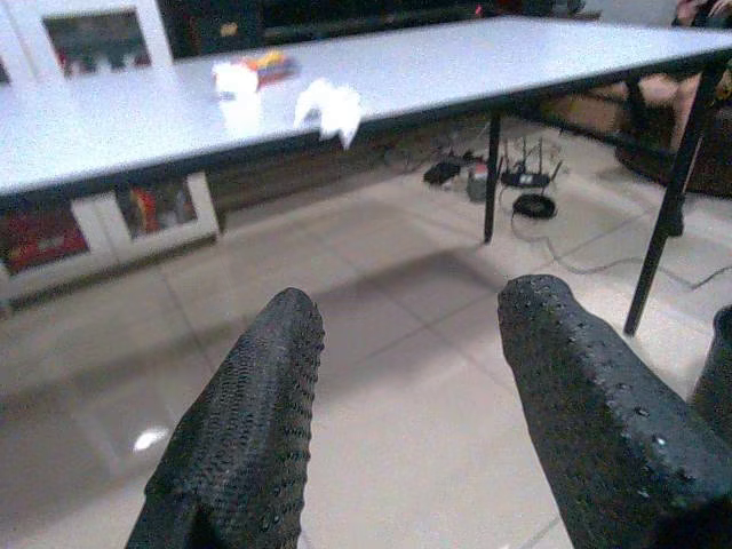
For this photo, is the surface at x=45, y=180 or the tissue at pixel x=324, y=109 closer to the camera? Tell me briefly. Should be the surface at x=45, y=180.
